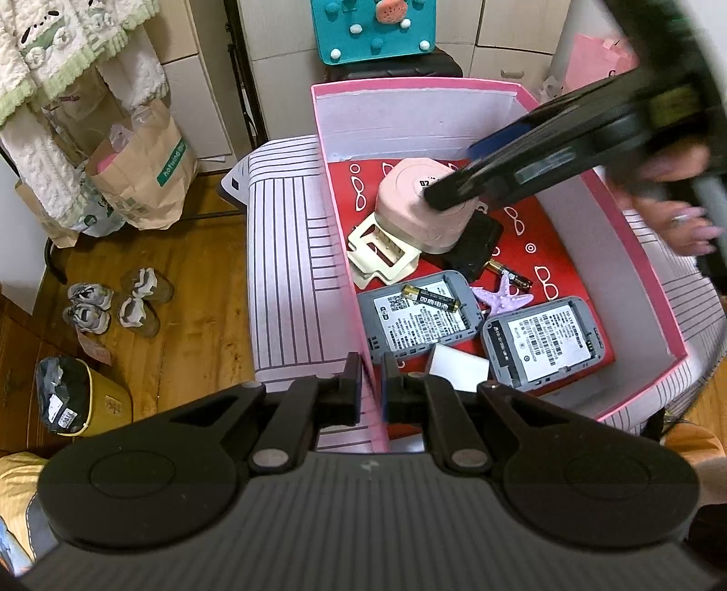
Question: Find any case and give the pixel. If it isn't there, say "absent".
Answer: (x=418, y=213)

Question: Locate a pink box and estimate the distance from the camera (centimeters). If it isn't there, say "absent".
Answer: (x=409, y=113), 29 centimeters

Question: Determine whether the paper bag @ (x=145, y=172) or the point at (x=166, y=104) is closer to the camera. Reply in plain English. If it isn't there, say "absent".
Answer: the paper bag @ (x=145, y=172)

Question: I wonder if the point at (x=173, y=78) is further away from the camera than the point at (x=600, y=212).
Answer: yep

